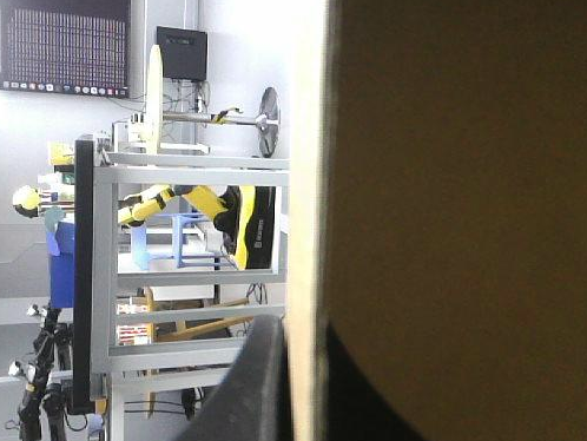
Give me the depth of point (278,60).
3.20 m
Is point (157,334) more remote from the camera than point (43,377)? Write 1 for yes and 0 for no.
1
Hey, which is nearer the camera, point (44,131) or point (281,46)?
point (281,46)
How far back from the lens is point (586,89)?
0.15 m
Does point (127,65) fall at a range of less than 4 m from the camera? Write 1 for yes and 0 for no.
0
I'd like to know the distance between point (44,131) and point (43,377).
3.28 m
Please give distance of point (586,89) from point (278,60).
3.17 m
